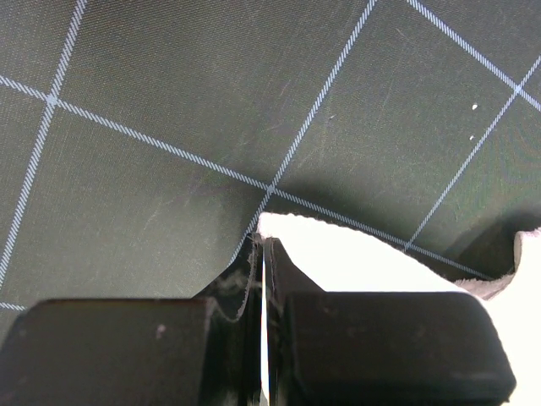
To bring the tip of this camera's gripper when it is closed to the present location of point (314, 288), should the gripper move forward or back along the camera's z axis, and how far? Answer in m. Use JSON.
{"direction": "back", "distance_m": 0.061}

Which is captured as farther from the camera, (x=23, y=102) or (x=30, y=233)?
(x=30, y=233)

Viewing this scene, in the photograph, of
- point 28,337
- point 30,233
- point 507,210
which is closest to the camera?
point 28,337

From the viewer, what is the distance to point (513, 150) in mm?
203

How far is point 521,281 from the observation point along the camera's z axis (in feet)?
0.763

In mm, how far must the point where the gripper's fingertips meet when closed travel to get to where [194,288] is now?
63

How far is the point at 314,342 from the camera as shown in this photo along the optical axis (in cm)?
3.1

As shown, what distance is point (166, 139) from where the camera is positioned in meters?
0.151

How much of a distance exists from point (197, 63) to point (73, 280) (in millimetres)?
124

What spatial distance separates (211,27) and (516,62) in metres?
0.163

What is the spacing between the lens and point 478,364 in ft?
0.098

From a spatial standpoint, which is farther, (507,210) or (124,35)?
(507,210)

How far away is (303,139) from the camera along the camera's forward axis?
167mm

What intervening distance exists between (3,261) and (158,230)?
7.2cm

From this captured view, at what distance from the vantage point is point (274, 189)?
174mm

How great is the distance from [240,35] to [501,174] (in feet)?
0.593

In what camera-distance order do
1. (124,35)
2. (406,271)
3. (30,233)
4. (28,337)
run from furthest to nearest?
(406,271)
(30,233)
(124,35)
(28,337)

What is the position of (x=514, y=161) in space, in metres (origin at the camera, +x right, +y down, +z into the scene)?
(0.153, -0.027, 0.206)

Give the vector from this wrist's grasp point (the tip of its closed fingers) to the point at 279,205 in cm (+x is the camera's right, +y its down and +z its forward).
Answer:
(0.8, -1.8, 3.0)

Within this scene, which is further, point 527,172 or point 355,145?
point 527,172

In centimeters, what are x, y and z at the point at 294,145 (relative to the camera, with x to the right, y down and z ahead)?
(1.2, -3.0, 16.7)

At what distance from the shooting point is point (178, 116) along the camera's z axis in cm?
14.8

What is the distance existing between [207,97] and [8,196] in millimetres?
98

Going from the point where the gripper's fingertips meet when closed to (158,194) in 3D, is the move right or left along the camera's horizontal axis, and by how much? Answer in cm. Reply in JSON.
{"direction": "left", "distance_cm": 5.1}

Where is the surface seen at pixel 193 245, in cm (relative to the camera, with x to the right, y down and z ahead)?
(-4.2, 2.2, 17.6)

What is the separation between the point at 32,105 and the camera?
0.132 m
